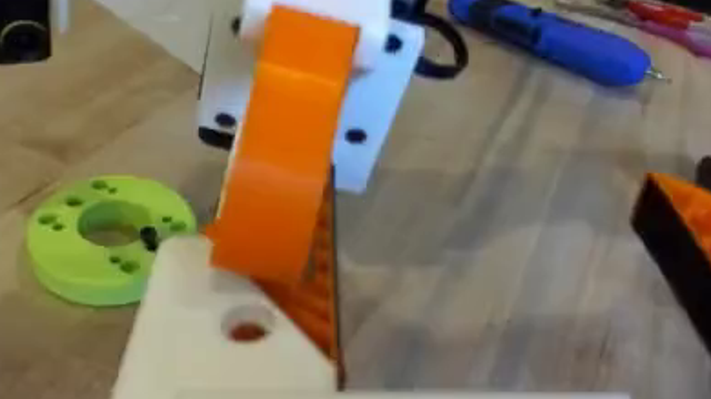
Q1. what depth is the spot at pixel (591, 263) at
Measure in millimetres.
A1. It's 438 mm away.

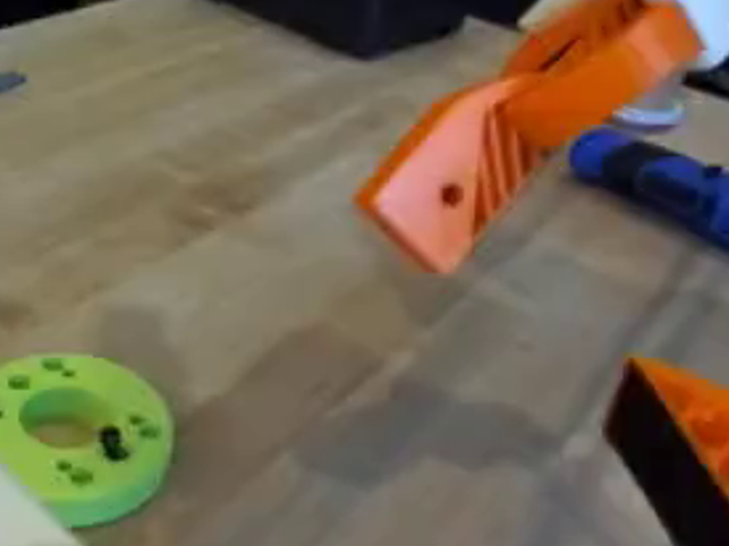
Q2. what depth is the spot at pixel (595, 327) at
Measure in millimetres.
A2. It's 565 mm away.

